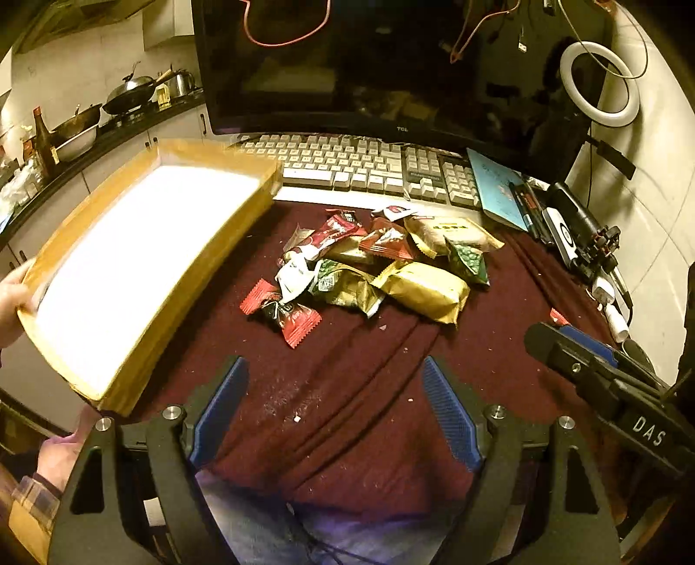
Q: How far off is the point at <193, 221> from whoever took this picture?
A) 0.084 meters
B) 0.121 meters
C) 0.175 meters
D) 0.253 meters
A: D)
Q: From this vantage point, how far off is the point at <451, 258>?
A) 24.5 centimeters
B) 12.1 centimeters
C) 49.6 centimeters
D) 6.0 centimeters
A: A)
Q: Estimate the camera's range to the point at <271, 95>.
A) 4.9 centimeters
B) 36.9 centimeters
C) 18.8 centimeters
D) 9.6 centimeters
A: B)
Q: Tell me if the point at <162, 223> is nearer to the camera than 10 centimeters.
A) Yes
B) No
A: B)
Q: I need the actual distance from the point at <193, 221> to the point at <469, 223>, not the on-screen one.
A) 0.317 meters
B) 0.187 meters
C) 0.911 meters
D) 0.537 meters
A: A)
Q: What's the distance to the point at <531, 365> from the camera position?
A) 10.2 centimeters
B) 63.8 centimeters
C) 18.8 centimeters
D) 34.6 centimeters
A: C)
